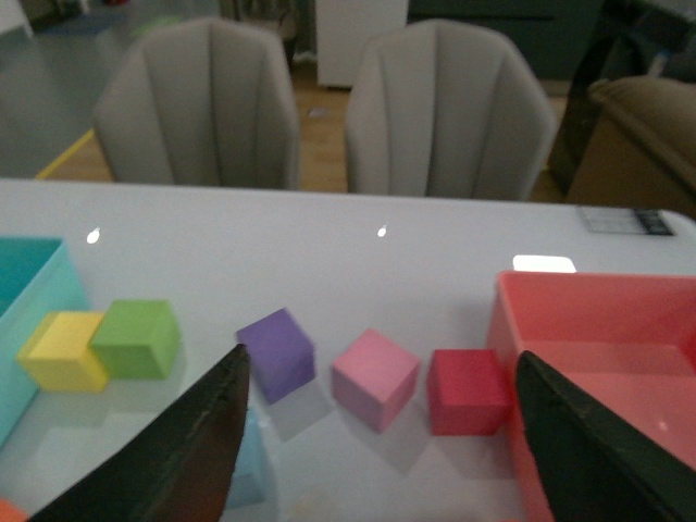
The spot at pixel 215,500 sits 8.1 cm from the camera.
The real-world distance between the spot at pixel 258,413 and the spot at pixel 89,447 is approximately 16.4 cm.
The distance from the camera to the spot at pixel 258,413 is 44.8 cm.
The spot at pixel 89,447 has a depth from the camera of 41.9 cm.
The distance of the spot at pixel 247,482 from the spot at pixel 218,94 is about 87.4 cm.
The estimated distance from the spot at pixel 215,500 to the spot at pixel 59,314 is 47.5 cm.
From the lens, the spot at pixel 218,94 is about 97.8 cm away.
Along the camera's viewing axis, the spot at pixel 59,314 is 46.1 cm out.
